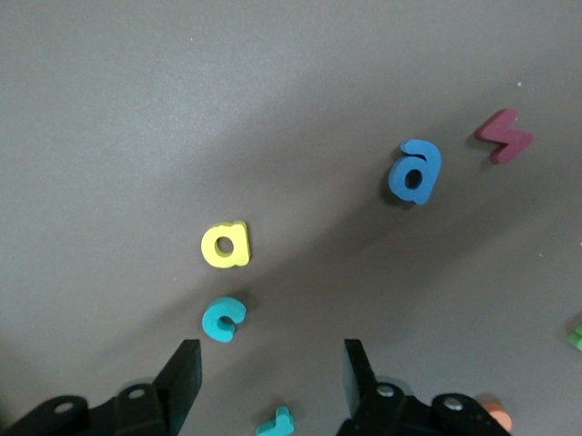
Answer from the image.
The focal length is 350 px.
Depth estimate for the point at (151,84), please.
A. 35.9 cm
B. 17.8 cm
B. 17.8 cm
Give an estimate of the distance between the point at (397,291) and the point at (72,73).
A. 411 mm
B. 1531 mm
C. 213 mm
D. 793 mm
C. 213 mm
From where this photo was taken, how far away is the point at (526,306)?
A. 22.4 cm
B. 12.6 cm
A. 22.4 cm
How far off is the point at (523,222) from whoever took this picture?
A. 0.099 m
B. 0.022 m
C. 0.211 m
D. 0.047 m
C. 0.211 m
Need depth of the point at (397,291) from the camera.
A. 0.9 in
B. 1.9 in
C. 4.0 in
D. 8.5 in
D. 8.5 in
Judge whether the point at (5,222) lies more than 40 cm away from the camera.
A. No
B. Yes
A. No
